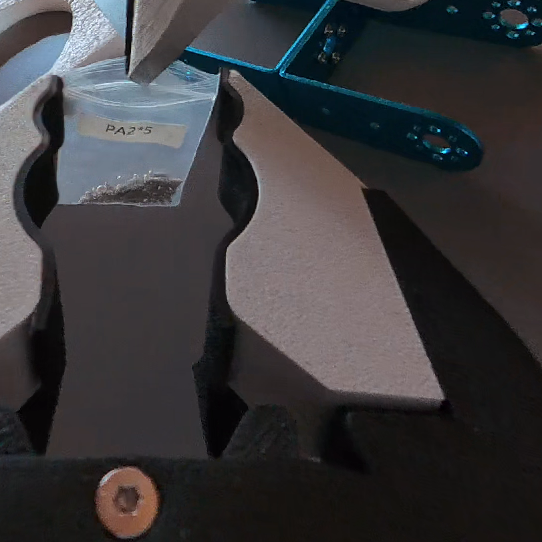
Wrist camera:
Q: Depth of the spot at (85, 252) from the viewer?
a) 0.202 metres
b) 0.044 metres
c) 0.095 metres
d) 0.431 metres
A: a)
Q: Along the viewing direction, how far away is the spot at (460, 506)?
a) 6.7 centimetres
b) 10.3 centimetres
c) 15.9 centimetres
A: a)
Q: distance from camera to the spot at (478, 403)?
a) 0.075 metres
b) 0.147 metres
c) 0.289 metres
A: a)
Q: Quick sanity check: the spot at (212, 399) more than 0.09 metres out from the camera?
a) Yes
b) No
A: a)
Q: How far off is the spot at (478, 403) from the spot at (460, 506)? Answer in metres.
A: 0.012 metres
